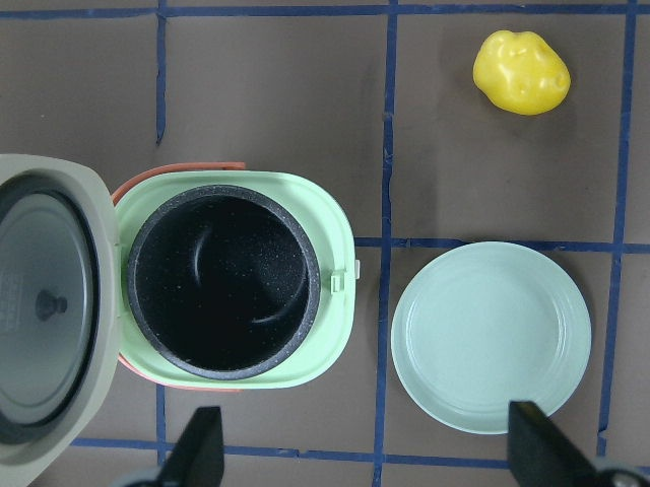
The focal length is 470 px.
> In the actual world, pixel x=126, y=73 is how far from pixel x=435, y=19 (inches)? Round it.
13 inches
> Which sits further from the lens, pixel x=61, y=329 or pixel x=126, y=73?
pixel x=126, y=73
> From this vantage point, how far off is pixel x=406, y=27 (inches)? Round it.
19 inches
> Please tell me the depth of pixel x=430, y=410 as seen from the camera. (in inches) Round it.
19 inches
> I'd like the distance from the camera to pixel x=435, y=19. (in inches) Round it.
19 inches
